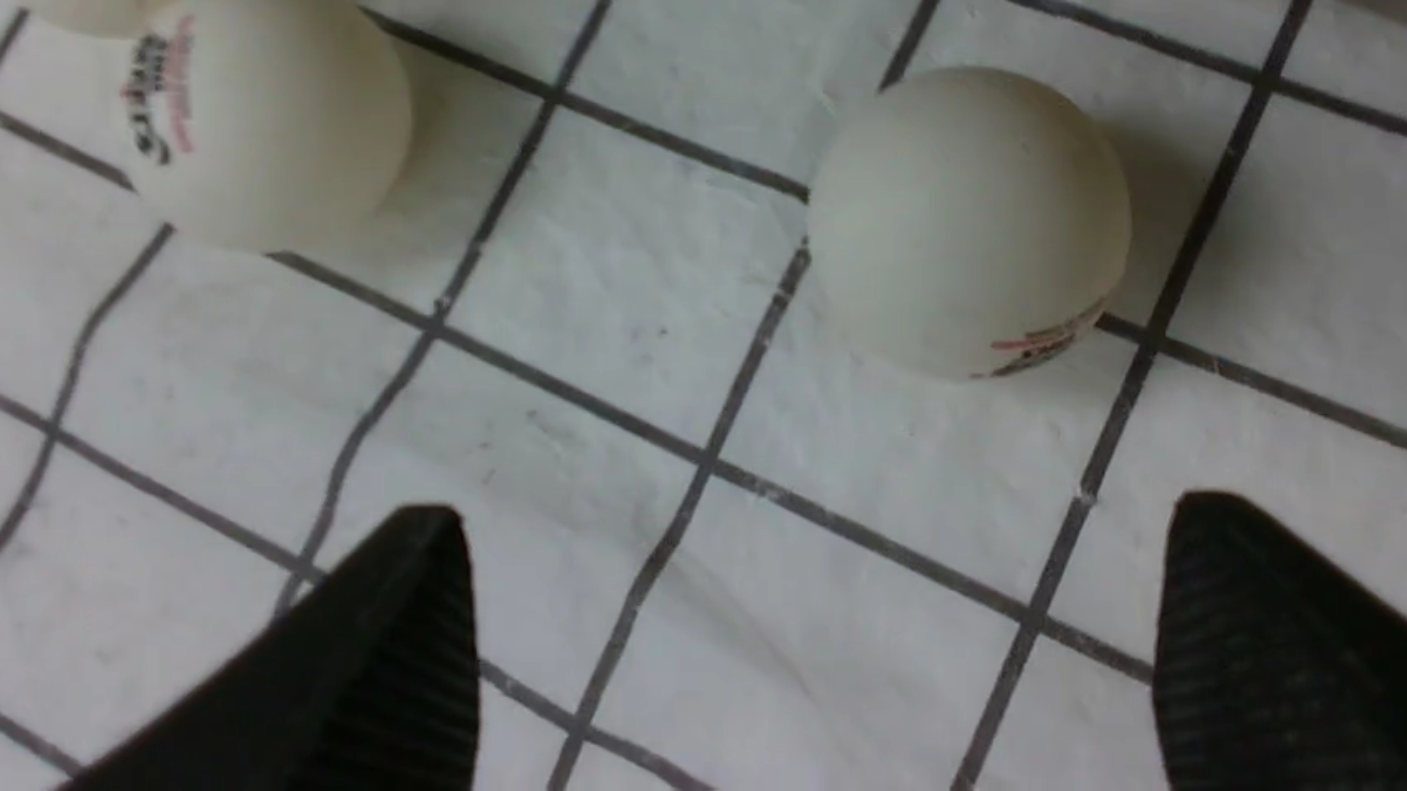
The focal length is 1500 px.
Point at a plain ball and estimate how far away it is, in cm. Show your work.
Pixel: (967, 197)
Edges: (810, 223), (1129, 223)
Apparent size = 1129 − 810 = 319 px
Physical size ≈ 3.8 cm
Depth = focal length × physical size ÷ apparent size = 1500 × 3.8 ÷ 319 = 17.9 cm
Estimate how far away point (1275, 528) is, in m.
0.108
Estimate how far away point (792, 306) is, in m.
0.211
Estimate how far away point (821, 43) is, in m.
0.221
